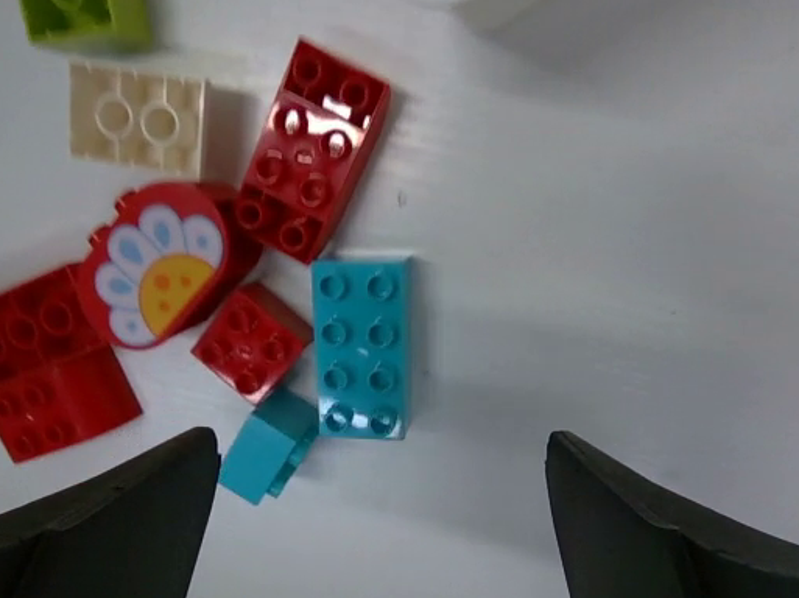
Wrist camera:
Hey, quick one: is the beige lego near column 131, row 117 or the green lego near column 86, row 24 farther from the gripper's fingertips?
the green lego

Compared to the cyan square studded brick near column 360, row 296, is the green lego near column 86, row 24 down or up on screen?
up

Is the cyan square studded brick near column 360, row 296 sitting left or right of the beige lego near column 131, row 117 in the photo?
right

